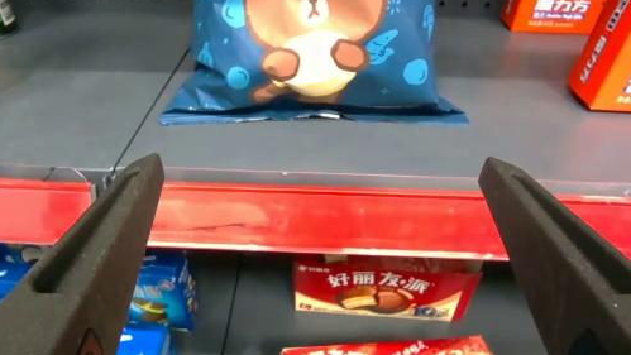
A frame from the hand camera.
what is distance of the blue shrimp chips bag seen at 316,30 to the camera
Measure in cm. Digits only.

25.8

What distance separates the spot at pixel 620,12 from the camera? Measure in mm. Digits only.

292

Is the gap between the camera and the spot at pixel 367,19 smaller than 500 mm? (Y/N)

Y

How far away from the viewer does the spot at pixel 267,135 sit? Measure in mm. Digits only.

282

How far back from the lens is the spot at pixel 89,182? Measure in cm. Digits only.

24.7

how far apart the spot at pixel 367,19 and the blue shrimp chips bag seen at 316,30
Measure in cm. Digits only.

3.2

